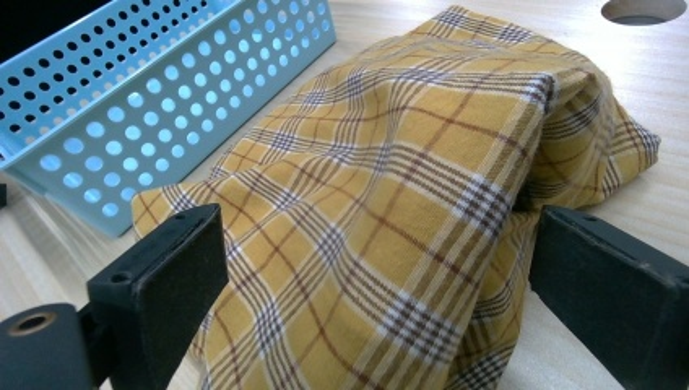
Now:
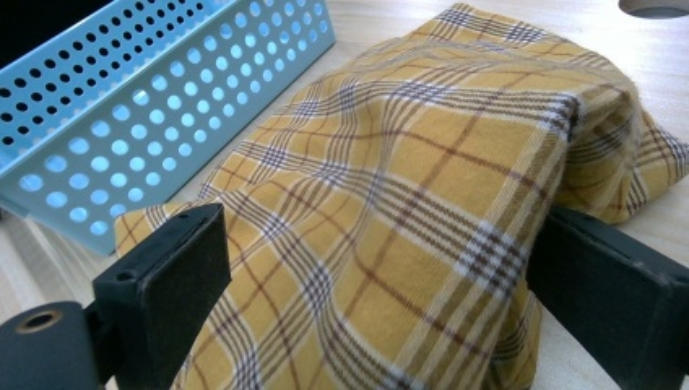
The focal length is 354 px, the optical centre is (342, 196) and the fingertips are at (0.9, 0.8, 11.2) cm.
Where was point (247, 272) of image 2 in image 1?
[264, 237]
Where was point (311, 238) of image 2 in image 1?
[323, 205]
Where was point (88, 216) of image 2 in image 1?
[101, 198]
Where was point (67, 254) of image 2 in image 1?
[76, 236]
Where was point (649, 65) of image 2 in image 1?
[626, 67]
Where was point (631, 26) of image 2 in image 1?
[612, 32]
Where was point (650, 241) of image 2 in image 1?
[625, 221]
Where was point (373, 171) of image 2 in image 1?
[380, 145]
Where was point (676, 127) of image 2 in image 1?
[649, 122]
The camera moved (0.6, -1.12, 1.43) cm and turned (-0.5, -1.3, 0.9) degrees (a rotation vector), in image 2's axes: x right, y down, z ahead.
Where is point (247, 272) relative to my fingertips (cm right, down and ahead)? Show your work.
Same point in image 1: (264, 237)
Lens distortion: small
Without the rotation = (264, 237) rotated by (0.5, 1.3, -0.9) degrees = (273, 235)
Shift in y = 235 - 272 = -37 px
Pixels from centre = 235 - 196 = 39 px
Depth = (focal length * move down - pixels from centre * move ahead) / shift = (354 * (-1.12) - 39 * 1.43) / (-37) = (-396.48 - 55.77) / (-37) = -452.25 / (-37) = 12.2 cm
Right of the camera = (x - centre x) * depth / focal length = (247 - 342) * 12.2 / 354 = -3.3 cm
Down from the camera = (y - centre y) * depth / focal length = (272 - 196) * 12.2 / 354 = 2.6 cm
Offset = (right, down, depth) - fingertips = (-3.3, 2.6, 12.2) - (0.9, 0.8, 11.2) = (-4.2, 1.8, 1.0) cm
Between the fingers? no
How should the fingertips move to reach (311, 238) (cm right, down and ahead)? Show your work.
Same point in image 1: (323, 205)
Lens distortion: small
Without the rotation = (323, 205) rotated by (0.5, 1.3, -0.9) degrees = (331, 202)
Shift in y = 202 - 238 = -36 px
Pixels from centre = 202 - 196 = 6 px
Depth = (focal length * move down - pixels from centre * move ahead) / shift = (354 * (-1.12) - 6 * 1.43) / (-36) = (-396.48 - 8.58) / (-36) = -405.06 / (-36) = 11.3 cm
Right of the camera = (x - centre x) * depth / focal length = (311 - 342) * 11.3 / 354 = -1.0 cm
Down from the camera = (y - centre y) * depth / focal length = (238 - 196) * 11.3 / 354 = 1.3 cm
Offset = (right, down, depth) - fingertips = (-1.0, 1.3, 11.3) - (0.9, 0.8, 11.2) = (-1.9, 0.5, 0.1) cm
Between the fingers? yes
